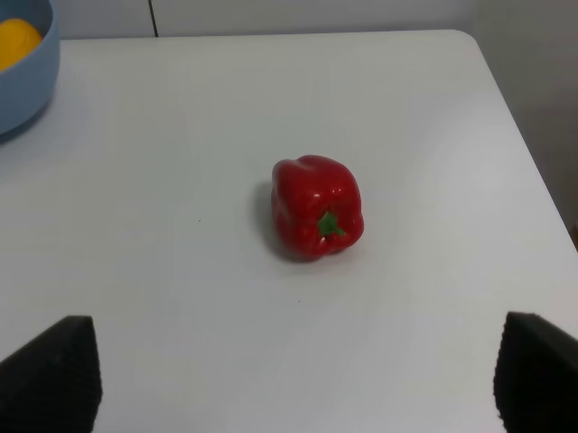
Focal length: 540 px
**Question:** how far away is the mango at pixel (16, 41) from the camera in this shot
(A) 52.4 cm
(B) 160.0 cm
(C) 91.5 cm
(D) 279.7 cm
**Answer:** A

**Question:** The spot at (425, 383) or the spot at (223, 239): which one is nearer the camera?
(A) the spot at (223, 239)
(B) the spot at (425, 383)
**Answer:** B

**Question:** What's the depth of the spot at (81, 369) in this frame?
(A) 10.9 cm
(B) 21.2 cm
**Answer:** A

